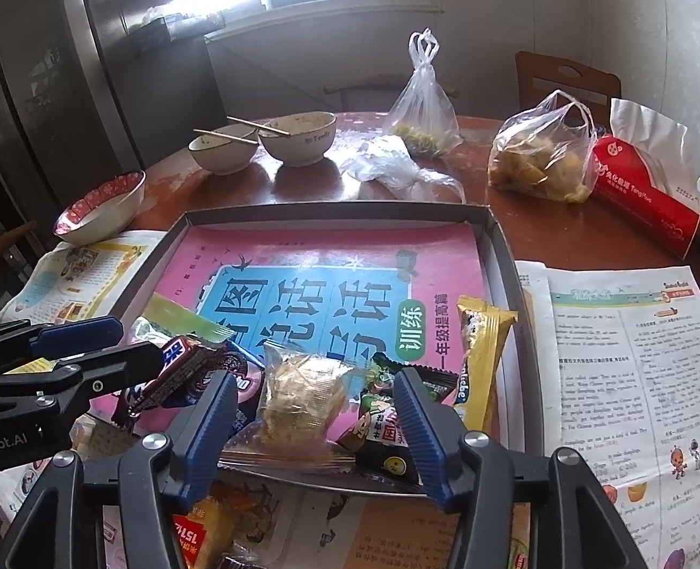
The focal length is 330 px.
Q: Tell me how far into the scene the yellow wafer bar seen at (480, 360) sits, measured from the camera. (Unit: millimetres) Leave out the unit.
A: 160
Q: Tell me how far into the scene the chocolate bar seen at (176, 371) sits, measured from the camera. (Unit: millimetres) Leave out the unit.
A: 169
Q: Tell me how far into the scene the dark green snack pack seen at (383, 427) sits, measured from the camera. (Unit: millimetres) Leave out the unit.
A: 148
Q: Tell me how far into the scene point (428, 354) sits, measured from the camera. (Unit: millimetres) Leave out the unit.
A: 207
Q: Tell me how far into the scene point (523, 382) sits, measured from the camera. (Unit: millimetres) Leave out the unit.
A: 168
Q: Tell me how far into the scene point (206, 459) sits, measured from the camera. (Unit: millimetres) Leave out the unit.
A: 74
